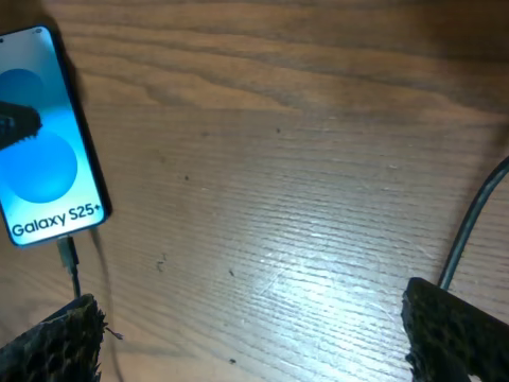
<question>Please estimate how far the phone at x=12, y=69 lies ahead of the gripper tips along its pointing axis.</question>
<answer>0.195 m</answer>
<question>Operator question: how far should I jog the arm left/right and up/down to center on the phone at x=12, y=69?</question>
<answer>left by 0.172 m / up by 0.047 m</answer>
